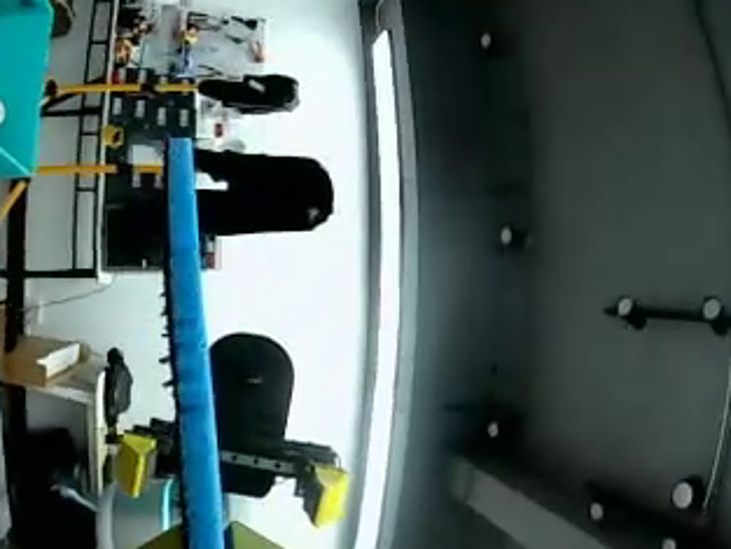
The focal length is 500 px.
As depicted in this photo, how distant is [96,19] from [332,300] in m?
2.691

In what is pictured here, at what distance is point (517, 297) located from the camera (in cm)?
331.7

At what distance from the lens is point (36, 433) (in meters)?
2.538

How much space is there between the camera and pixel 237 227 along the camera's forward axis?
223.5 centimetres

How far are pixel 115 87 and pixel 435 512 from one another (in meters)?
3.500

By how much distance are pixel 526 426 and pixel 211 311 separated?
7.354 feet

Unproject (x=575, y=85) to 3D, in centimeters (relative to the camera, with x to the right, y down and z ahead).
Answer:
(139.0, -117.7, 275.2)

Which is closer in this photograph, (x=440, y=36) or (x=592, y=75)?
(x=592, y=75)

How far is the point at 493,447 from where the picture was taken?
3.313m

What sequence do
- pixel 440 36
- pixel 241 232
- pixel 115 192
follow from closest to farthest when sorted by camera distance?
pixel 241 232 → pixel 115 192 → pixel 440 36

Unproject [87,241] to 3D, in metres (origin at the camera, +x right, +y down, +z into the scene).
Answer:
(-1.760, -0.249, 2.809)

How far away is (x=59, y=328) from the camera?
8.890ft

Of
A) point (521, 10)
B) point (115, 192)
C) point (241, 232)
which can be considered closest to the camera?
point (241, 232)

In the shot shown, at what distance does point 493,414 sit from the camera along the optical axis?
11.180 feet

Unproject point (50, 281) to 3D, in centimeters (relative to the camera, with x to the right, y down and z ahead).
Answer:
(-200.6, 0.4, 270.9)

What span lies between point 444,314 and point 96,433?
2361 mm

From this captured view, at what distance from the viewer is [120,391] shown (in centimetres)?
251.1

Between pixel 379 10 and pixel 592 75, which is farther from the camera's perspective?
pixel 379 10

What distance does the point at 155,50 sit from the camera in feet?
9.811

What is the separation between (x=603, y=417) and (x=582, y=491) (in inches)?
17.06

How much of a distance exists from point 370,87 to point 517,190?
1.357 m

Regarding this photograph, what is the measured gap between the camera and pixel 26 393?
2.540 metres

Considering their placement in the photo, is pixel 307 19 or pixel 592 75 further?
pixel 307 19
